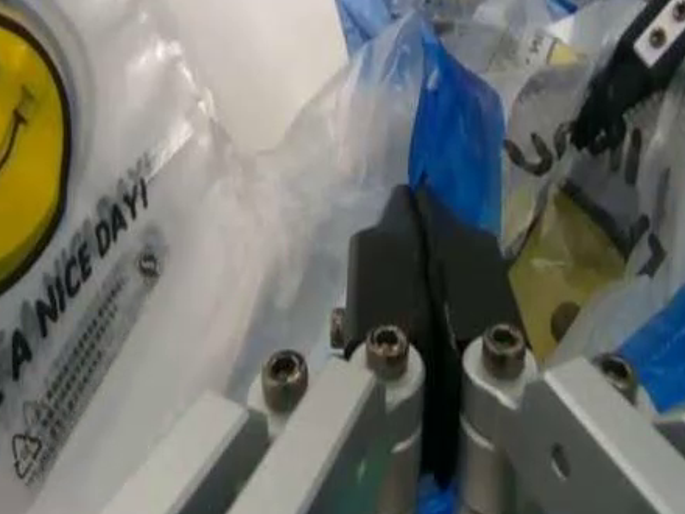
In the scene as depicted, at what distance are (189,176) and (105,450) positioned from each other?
16.7 cm

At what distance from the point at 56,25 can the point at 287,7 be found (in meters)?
0.315

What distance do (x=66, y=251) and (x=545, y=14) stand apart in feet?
2.425

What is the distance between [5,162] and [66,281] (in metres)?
0.060

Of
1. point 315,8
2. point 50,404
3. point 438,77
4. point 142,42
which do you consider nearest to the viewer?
point 438,77

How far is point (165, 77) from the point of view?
1.310 feet

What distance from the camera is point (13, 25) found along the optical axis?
0.303m

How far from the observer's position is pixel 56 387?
0.298m

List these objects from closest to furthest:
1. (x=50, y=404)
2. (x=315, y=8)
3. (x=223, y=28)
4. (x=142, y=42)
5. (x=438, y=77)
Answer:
1. (x=438, y=77)
2. (x=50, y=404)
3. (x=142, y=42)
4. (x=223, y=28)
5. (x=315, y=8)

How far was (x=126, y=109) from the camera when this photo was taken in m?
0.372

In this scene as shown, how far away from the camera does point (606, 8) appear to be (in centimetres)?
71.1

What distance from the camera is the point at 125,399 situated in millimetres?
337

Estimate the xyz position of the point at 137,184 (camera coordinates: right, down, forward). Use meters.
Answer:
(-0.148, -0.040, 0.377)

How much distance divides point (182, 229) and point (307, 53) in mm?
303

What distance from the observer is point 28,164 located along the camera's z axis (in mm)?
305

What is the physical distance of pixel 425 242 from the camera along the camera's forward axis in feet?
0.376

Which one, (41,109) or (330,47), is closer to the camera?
(41,109)

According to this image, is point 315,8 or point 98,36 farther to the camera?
point 315,8

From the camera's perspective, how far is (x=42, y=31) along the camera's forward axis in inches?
12.58

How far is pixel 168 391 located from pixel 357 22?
719 millimetres

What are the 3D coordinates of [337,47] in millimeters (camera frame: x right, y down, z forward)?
(-6, -223, 710)

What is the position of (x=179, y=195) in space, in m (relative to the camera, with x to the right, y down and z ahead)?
(-0.126, -0.037, 0.405)

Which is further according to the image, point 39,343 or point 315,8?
point 315,8
